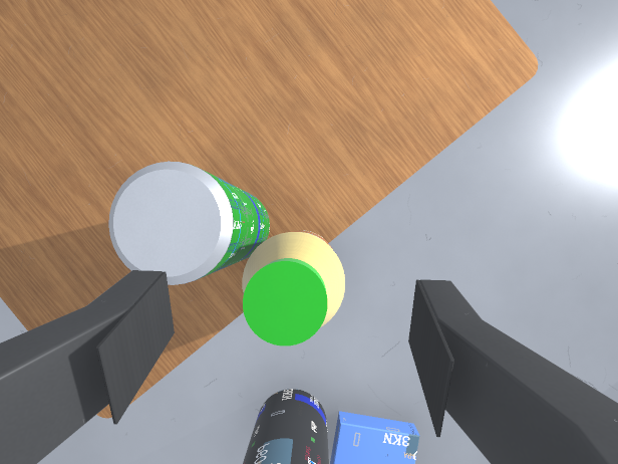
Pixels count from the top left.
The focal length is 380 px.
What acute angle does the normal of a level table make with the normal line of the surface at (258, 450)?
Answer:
approx. 90 degrees
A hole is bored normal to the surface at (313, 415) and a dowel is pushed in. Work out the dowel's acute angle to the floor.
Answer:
approx. 0 degrees
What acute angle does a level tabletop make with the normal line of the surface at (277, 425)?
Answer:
approx. 0 degrees
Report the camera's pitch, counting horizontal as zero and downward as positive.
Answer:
approx. 89 degrees
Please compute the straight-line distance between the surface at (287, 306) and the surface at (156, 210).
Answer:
approx. 2.8 in
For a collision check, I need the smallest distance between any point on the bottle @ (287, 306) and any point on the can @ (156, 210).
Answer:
approx. 0.3 in
